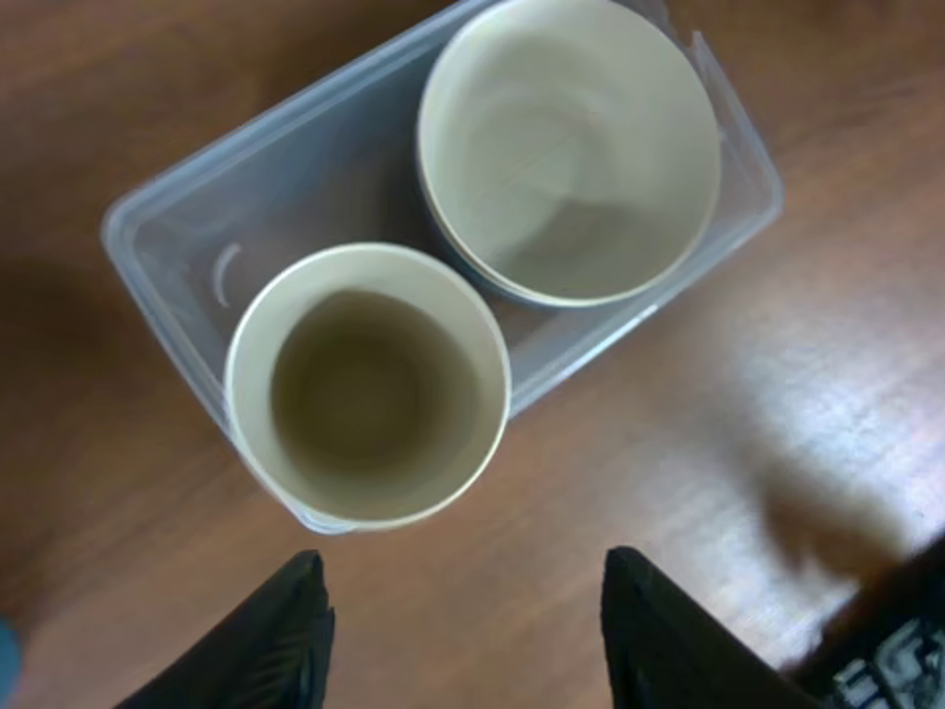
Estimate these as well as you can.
Prompt: Forward gap along the approach axis between gripper tips and the container at (x=302, y=186)?
Response: 33.7 cm

Prompt: Should the TCP slide left or right to align with the container at (x=302, y=186)?
Response: left

